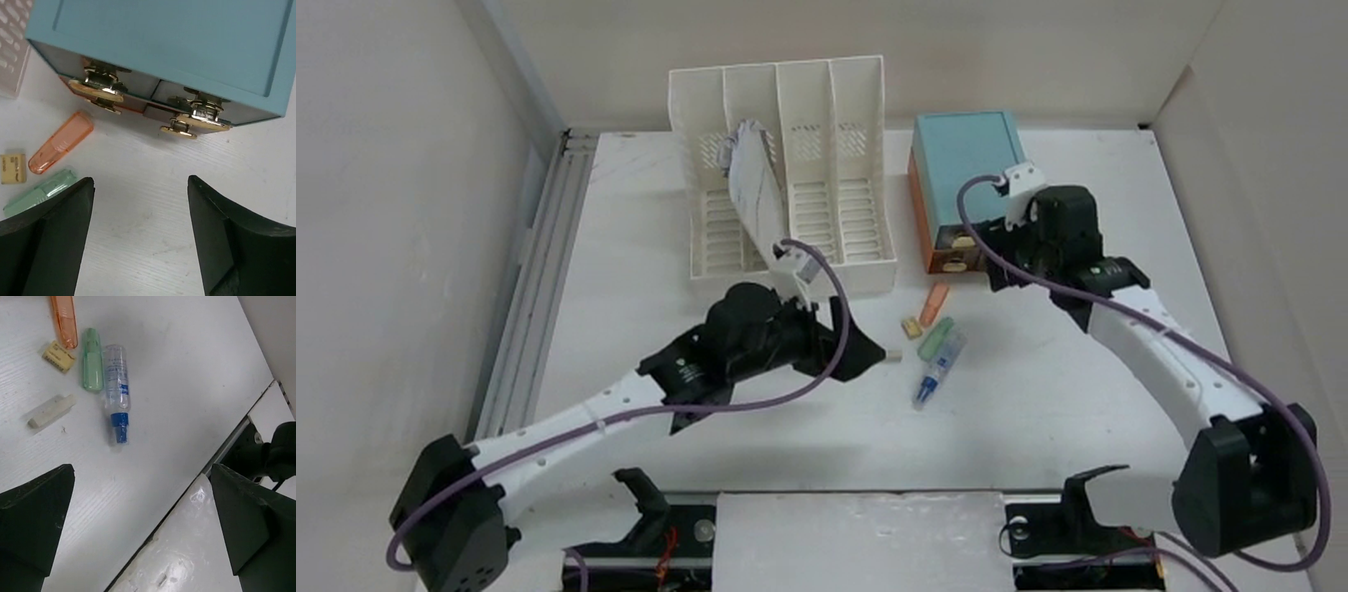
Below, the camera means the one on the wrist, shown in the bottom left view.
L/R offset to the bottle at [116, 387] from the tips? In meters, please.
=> 0.036 left
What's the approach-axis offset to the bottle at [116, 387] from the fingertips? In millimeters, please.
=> 173
